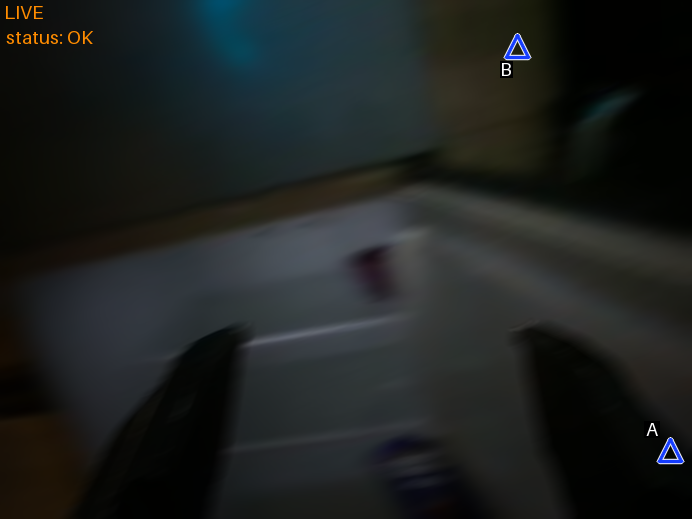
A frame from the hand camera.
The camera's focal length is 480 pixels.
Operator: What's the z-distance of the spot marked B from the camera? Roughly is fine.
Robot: Around 84cm.
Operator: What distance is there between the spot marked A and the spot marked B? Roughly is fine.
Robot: Around 90cm.
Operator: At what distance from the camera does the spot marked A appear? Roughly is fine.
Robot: Around 7cm.
